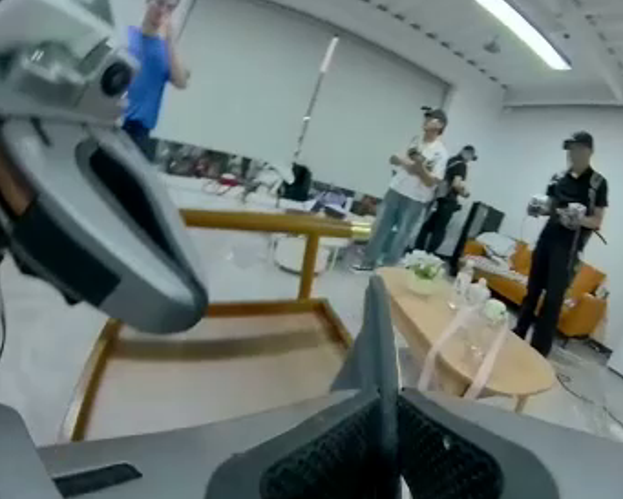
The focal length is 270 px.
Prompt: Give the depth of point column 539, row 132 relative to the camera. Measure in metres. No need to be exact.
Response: 2.7

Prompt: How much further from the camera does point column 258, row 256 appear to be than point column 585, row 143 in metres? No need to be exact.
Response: 1.5

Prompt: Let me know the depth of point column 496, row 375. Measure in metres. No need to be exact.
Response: 0.6

